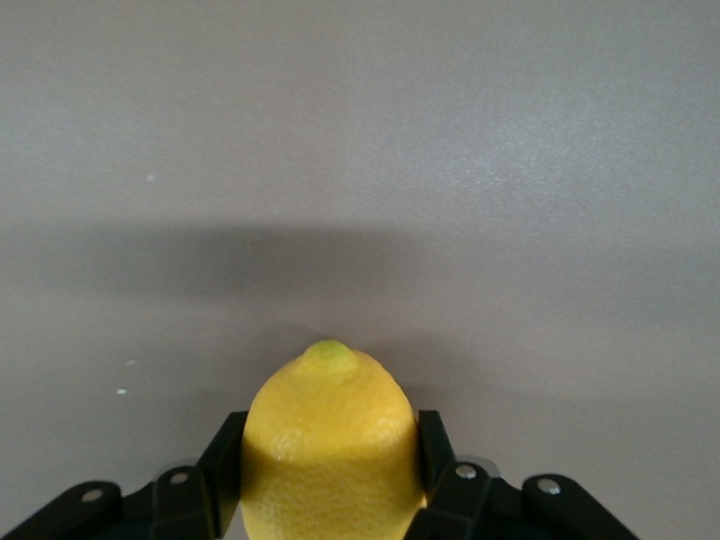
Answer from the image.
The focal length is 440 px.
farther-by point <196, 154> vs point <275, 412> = 2 in
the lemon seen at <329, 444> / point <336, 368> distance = 1 in
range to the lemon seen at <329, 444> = 5 in
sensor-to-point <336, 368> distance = 6 in
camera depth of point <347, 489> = 5 in
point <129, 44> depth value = 7 in
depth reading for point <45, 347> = 8 in
